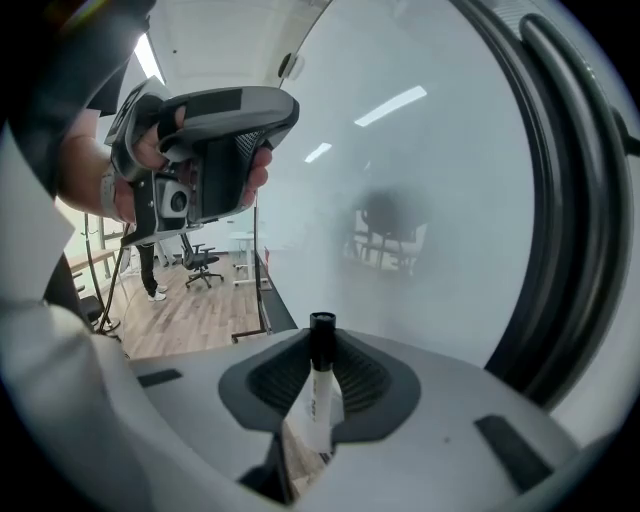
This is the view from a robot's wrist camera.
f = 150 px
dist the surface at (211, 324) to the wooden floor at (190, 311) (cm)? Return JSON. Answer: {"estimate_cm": 50.7}
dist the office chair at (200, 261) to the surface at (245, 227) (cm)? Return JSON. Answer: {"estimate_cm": 165.3}
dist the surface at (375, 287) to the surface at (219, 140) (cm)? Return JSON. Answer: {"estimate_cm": 17.2}
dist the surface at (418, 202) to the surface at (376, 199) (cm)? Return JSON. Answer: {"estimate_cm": 3.8}
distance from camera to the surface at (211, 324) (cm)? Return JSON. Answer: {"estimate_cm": 145.2}
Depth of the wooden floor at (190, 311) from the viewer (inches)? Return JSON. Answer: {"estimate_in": 63.0}
